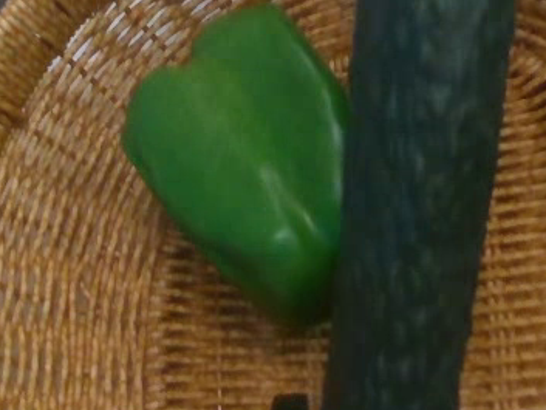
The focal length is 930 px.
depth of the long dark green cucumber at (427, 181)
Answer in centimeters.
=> 21.1
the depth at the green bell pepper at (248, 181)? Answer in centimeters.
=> 25.2
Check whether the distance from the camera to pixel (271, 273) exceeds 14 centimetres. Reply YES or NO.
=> YES
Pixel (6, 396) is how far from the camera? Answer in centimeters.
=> 30.0
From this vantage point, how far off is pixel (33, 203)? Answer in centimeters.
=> 31.7
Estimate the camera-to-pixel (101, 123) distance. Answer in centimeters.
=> 32.7
